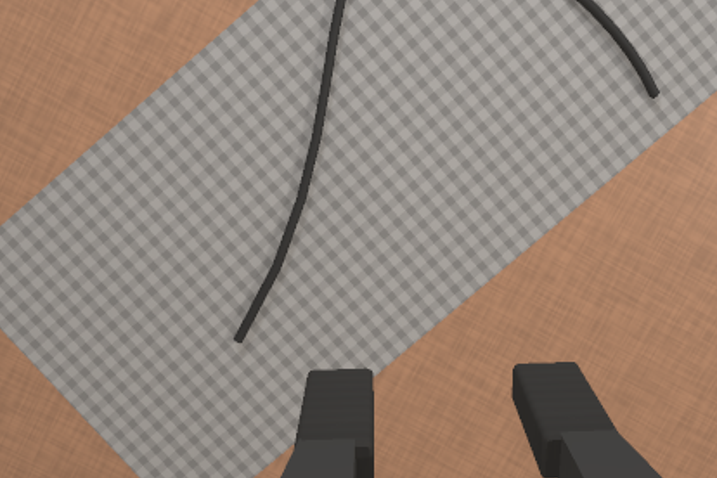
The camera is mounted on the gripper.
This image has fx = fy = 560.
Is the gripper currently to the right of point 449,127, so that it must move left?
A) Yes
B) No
B) No
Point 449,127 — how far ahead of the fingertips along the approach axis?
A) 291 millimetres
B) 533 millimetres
A) 291 millimetres
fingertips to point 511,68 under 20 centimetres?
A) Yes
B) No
B) No
